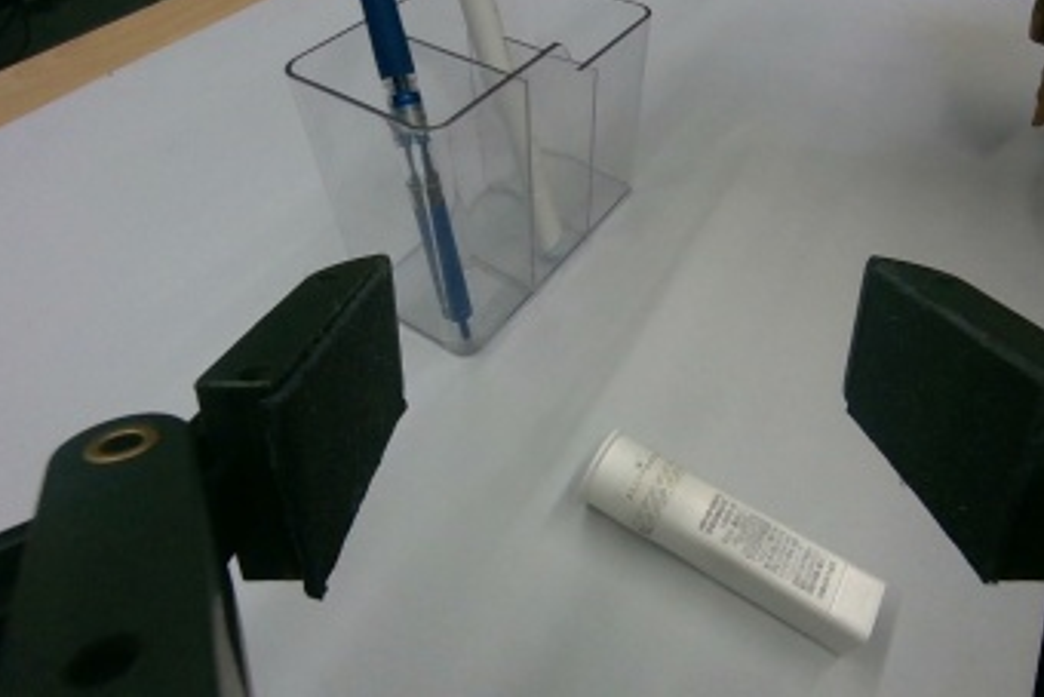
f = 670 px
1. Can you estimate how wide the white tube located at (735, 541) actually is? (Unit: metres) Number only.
0.023
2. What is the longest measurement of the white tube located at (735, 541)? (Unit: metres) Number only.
0.089
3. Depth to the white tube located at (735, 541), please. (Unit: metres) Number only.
0.190
